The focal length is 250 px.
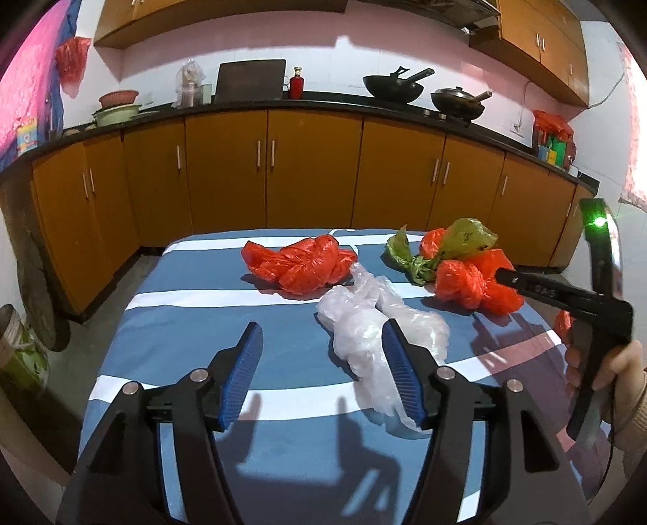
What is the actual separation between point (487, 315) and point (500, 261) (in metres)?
0.072

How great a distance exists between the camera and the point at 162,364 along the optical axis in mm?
180

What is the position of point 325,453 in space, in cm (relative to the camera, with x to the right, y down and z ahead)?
(0.2, 13.4, 13.7)

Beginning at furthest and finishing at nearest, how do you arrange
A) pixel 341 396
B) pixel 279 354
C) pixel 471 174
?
1. pixel 471 174
2. pixel 279 354
3. pixel 341 396

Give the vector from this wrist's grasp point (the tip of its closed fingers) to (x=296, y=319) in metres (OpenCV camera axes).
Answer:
(-0.028, 0.024, 0.122)

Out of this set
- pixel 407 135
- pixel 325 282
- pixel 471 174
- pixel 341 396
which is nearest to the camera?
pixel 341 396

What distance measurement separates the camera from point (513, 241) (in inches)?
46.08

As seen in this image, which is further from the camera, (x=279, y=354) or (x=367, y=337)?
(x=279, y=354)

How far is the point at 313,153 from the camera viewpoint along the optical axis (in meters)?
0.934

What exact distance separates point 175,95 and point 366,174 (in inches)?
54.42

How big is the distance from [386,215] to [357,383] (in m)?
0.985

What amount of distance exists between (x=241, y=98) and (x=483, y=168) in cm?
136.3

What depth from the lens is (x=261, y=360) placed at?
8.05 inches

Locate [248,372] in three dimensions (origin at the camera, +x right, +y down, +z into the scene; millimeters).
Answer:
(-29, 43, 88)

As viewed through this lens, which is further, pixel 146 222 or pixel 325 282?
pixel 146 222

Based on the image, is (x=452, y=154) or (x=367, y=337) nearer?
(x=367, y=337)

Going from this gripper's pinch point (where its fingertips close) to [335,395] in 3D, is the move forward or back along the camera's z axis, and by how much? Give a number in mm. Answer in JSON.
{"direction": "forward", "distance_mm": 50}

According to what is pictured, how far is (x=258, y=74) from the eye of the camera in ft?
3.678

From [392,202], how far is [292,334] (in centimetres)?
95.2

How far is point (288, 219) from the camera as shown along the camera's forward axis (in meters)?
1.085

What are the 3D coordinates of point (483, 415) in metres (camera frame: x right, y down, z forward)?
(0.050, 0.048, 0.055)

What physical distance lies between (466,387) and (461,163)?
1.176 m

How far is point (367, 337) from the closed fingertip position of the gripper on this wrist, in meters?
0.064

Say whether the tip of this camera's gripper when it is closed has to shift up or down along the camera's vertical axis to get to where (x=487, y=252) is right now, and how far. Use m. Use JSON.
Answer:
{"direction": "up", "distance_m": 0.048}

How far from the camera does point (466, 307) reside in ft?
0.878

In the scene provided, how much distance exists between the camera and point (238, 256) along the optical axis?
1.126 feet

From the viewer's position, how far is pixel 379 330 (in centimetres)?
18.4
